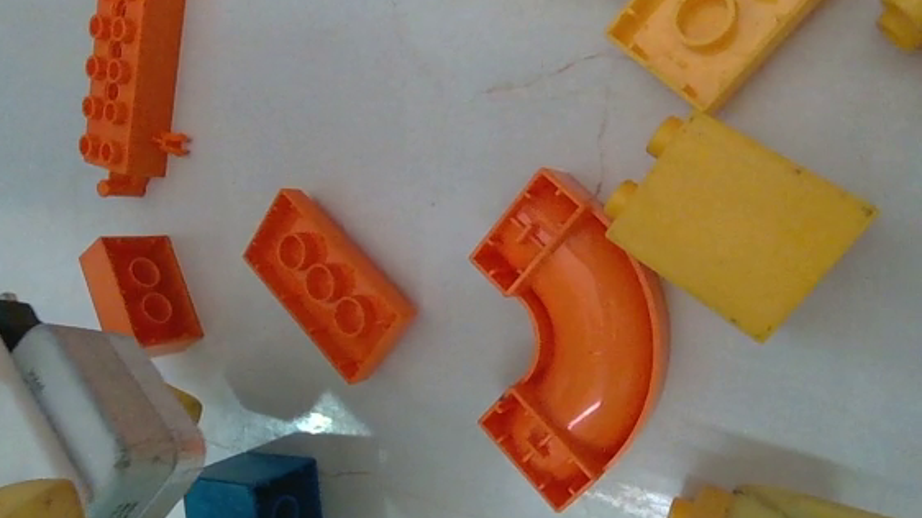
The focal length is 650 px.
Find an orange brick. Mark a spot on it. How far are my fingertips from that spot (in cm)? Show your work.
Where the fingertips would meet: at (403, 513), depth ≈ 9.4 cm
Orange brick: at (136, 284), depth ≈ 25.5 cm
Forward = object depth − fingertip depth = 25.5 − 9.4 = 16.1 cm
Right of the fingertips ≈ -10.3 cm
Down from the fingertips ≈ -3.3 cm
Straight-line distance = √(forward² + right² + down²) = √(16.1² + (-10.3)² + (-3.3)²) = 19.4 cm
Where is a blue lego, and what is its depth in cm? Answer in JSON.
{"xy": [253, 505], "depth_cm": 21.3}
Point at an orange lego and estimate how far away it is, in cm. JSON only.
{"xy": [355, 315], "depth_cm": 21.2}
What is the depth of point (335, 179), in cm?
22.3
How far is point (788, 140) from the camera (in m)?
0.15
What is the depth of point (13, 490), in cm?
8.6
